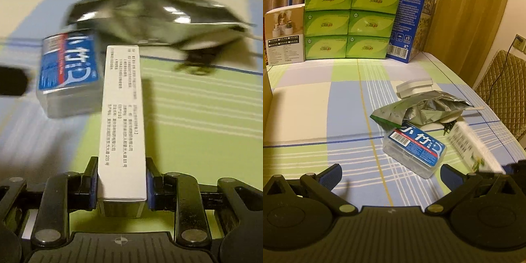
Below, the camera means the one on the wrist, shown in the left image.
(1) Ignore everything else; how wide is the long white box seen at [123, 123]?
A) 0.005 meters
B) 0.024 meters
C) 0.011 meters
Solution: B)
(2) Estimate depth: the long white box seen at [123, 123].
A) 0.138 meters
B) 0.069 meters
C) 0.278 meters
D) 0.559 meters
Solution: A)
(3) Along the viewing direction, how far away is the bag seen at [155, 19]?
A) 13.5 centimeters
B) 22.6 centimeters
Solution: B)
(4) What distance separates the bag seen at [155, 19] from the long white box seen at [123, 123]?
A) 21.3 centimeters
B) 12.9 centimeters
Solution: B)
